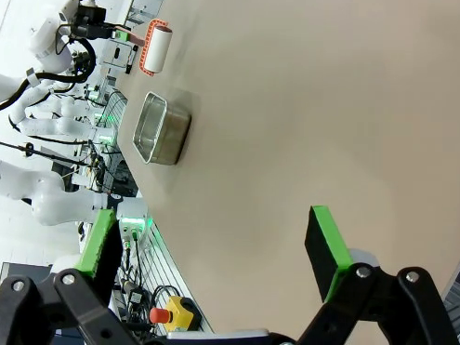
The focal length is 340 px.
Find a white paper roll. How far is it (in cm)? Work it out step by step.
Location: (162, 33)
Endpoints: (151, 71), (164, 27)
Span in pixels = √((164 − 151)² + (71 − 27)²) = 46 px
Actual span ≈ 10.7 cm
Depth = focal length × actual span / span in pixels = 340 × 10.7 / 46 = 79.1 cm
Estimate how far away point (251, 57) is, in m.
0.497
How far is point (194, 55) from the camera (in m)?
0.714
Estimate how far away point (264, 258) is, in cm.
35.1
